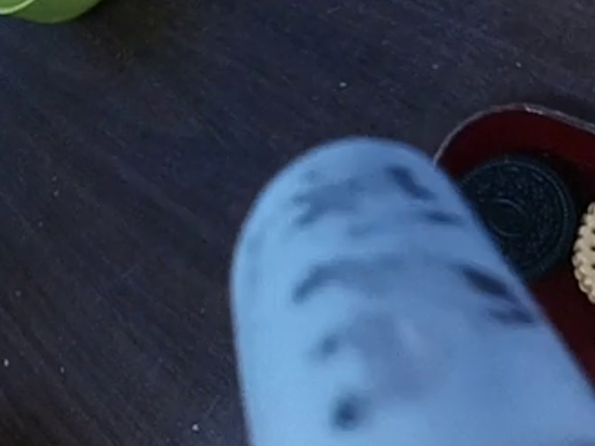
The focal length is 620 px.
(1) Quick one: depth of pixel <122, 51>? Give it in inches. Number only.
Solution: 13.1
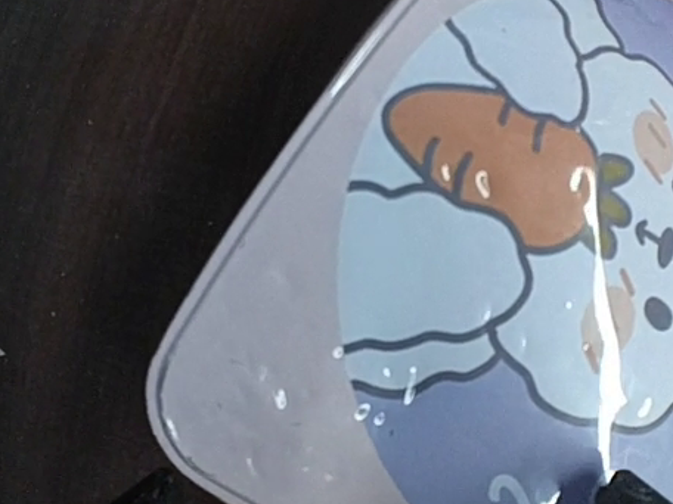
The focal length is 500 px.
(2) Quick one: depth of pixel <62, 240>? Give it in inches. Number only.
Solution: 6.6
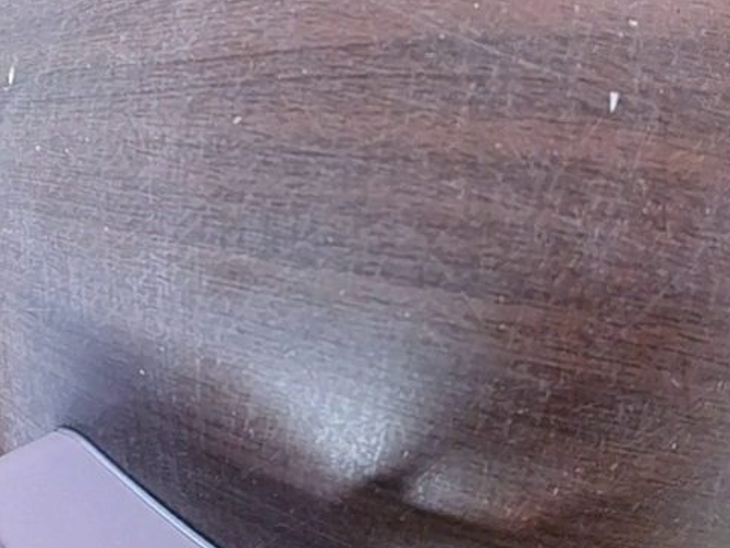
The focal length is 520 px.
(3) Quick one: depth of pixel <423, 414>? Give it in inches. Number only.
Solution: 3.5
